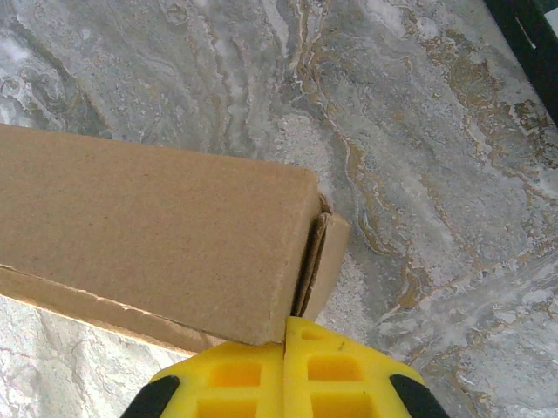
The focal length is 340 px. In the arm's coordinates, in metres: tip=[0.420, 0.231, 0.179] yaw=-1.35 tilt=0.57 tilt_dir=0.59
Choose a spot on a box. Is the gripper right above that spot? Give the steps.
Box: at (173, 248)
Going straight down, the gripper lands at: (331, 276)
Gap right in the picture ≈ -0.024 m
Gap up in the picture ≈ 0.026 m
Picture right, in the arm's axes = (cos(yaw), sin(yaw)) = (cos(-1.35), sin(-1.35)) = (0.219, -0.976)
Picture up, in the arm's axes = (-sin(yaw), cos(yaw)) = (0.976, 0.219)
Move = gap right · picture right + gap up · picture up = -0.024 · (0.219, -0.976) + 0.026 · (0.976, 0.219) = (0.020, 0.029) m
Goal = tip + move = (0.420, 0.231) + (0.020, 0.029) = (0.440, 0.260) m
Length of the move = √(0.020² + 0.029²) = 0.035 m
Lined up (within 0.02 m)? 0.035 ≥ 0.02, so no
